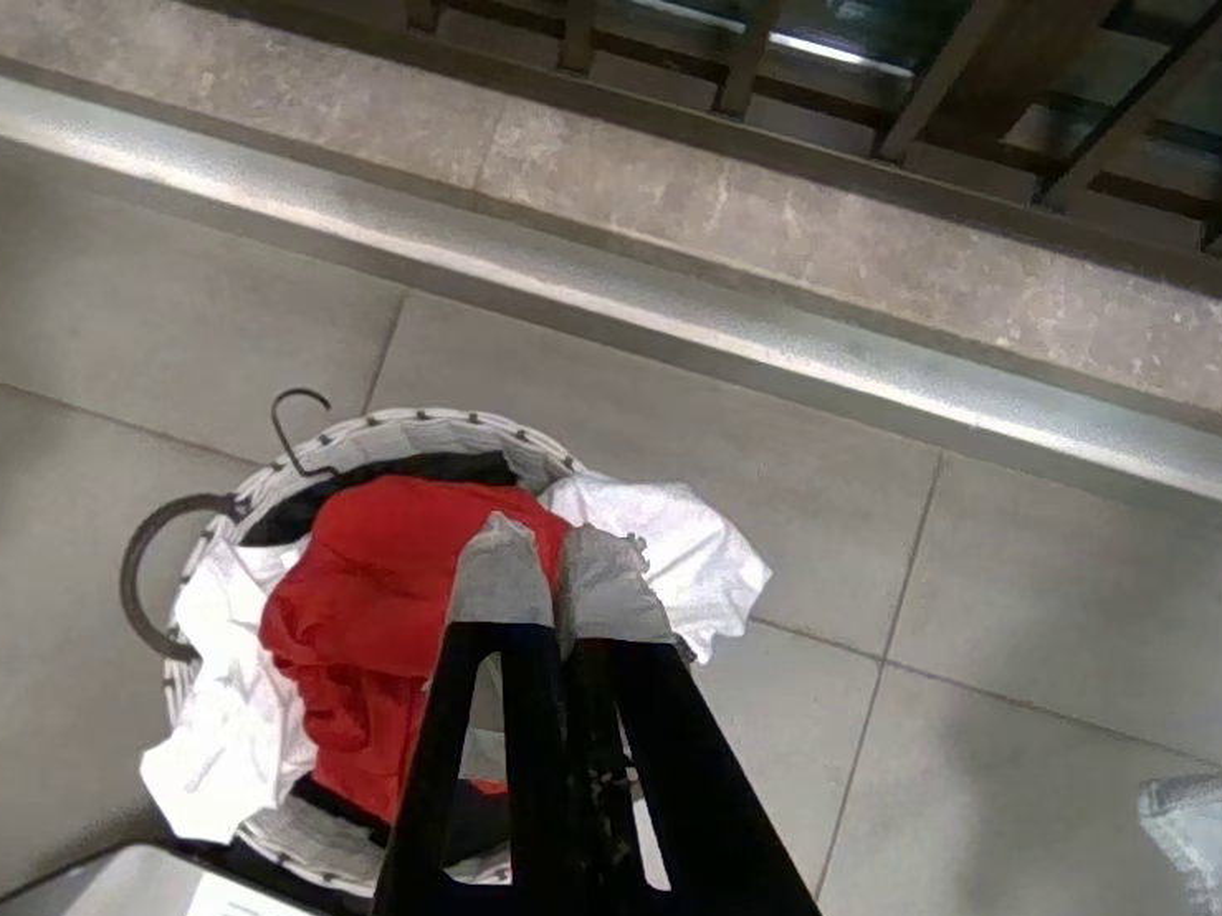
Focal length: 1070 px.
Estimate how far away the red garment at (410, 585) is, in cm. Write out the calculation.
Actual size ≈ 20.9 cm
Opposite edges: (308, 735), (479, 485)
Size in the image = √((479 - 308)² + (735 - 485)²) = 303 px
Depth = focal length · actual size / size in the image = 1070 · 20.9 / 303 = 73.8 cm
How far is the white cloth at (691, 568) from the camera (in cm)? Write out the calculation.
Actual size ≈ 15.1 cm
Opposite edges: (599, 474), (745, 623)
Size in the image = √((745 - 599)² + (623 - 474)²) = 209 px
Depth = focal length · actual size / size in the image = 1070 · 15.1 / 209 = 77.3 cm
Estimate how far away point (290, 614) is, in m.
0.727
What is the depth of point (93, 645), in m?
1.142
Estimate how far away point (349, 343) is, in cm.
115.7
